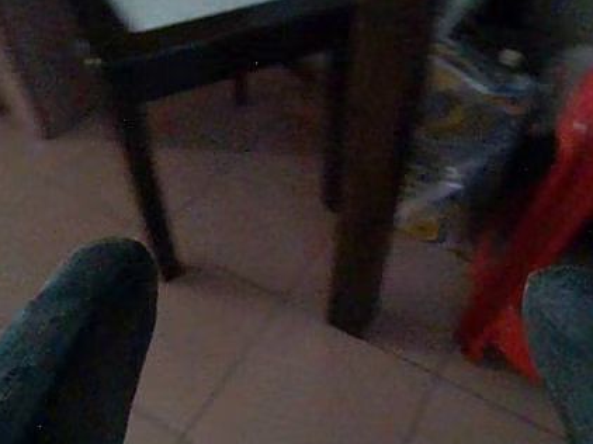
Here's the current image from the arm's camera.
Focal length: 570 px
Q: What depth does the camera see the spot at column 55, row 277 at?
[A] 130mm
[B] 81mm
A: B
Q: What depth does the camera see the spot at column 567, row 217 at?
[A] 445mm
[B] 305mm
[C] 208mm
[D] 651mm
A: D
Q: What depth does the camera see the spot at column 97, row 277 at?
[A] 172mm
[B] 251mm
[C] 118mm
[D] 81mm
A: D
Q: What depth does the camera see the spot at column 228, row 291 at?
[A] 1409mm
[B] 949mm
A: B
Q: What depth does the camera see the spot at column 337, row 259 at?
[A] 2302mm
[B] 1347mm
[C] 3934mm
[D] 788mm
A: D
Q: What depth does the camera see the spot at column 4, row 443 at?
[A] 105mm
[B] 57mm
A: B
